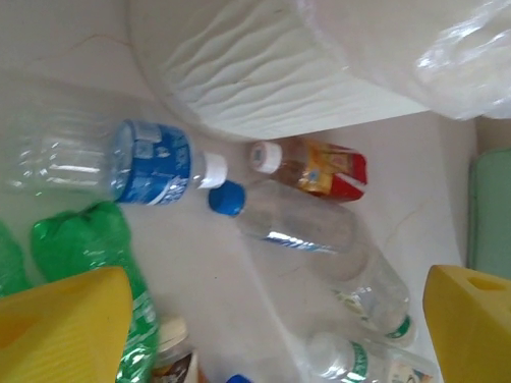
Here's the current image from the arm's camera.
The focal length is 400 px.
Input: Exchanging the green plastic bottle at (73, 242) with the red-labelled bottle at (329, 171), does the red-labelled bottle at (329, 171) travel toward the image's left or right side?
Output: left
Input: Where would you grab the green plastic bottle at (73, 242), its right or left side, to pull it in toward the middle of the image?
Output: right
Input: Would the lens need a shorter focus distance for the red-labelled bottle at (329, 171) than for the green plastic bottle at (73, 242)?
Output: no
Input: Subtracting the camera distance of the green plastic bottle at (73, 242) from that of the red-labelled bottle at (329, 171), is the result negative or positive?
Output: positive
